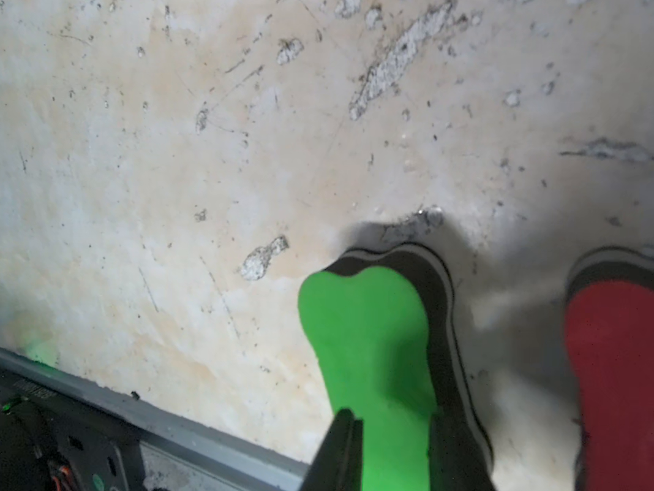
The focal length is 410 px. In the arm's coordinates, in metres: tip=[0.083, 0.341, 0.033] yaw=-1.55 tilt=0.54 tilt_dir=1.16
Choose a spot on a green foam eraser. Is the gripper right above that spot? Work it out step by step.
Green foam eraser: pixel (367, 347)
Where the gripper would land: (394, 416)
Gap right in the picture ≈ -0.008 m
Gap up in the picture ≈ 0.014 m
Picture right, in the arm's axes = (cos(yaw), sin(yaw)) = (cos(-1.55), sin(-1.55)) = (0.021, -1.000)
Picture up, in the arm's axes = (-sin(yaw), cos(yaw)) = (1.000, 0.021)
Move = gap right × picture right + gap up × picture up = -0.008 × (0.021, -1.000) + 0.014 × (1.000, 0.021) = (0.014, 0.008) m
New position = tip + move = (0.083, 0.341) + (0.014, 0.008) = (0.097, 0.349) m
Length of the move = √(0.014² + 0.008²) = 0.016 m
Lined up (within 0.02 m)? 0.016 < 0.02, so yes
